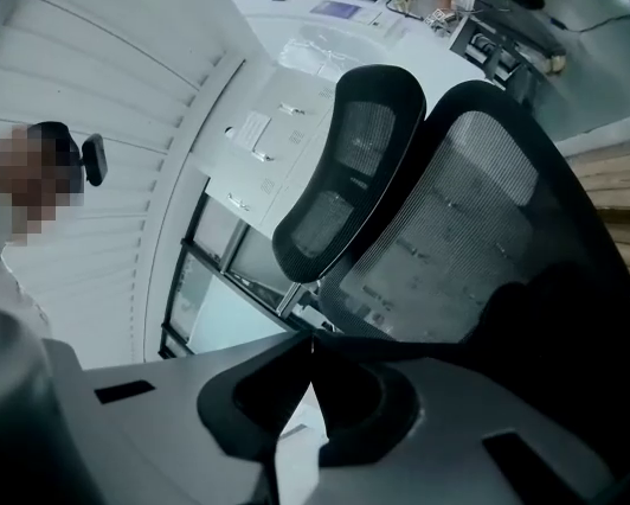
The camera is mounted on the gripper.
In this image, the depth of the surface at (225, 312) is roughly 1.99 metres.
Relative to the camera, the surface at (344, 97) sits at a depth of 0.22 metres.
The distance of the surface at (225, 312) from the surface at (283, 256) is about 2.07 metres.
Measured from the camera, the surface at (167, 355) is 2.59 metres away.
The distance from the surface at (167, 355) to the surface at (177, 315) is 1.26 metres.
